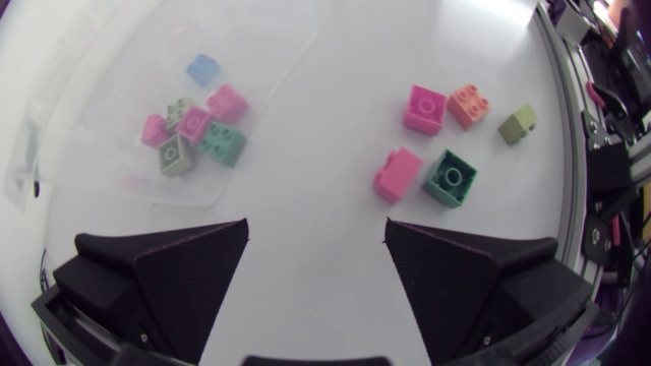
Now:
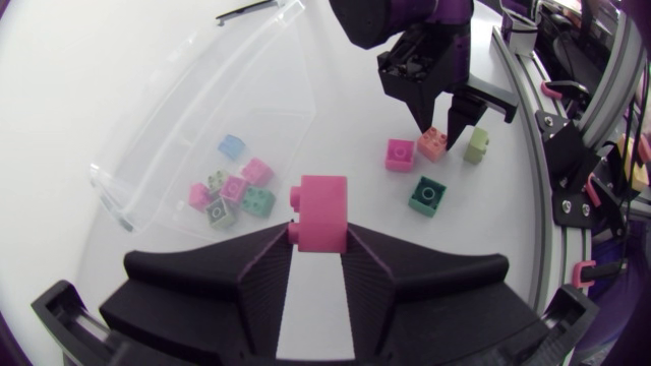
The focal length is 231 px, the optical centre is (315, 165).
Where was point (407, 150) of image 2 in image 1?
[436, 106]
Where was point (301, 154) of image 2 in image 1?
[289, 86]
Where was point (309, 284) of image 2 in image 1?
[276, 267]
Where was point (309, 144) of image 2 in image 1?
[302, 75]
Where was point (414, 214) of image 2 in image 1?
[430, 199]
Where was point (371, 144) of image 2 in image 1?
[386, 88]
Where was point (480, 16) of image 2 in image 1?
out of view
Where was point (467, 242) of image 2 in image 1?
hidden
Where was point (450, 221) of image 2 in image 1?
[472, 214]
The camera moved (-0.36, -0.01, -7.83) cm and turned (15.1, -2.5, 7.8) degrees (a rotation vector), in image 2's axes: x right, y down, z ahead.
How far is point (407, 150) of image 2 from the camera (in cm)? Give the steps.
Same point in image 1: (436, 106)
Lens distortion: too large to triangulate
Estimated depth ≈ 25.4 cm
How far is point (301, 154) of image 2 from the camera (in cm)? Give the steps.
Same point in image 1: (289, 86)
Lens distortion: small
Corrected for the turn = (289, 86) rotated by (-15.1, 2.5, -7.8) degrees = (294, 153)
Parallax in x = 294 - 301 = -7 px, too small to triangulate
Estimated depth ≈ 31.7 cm
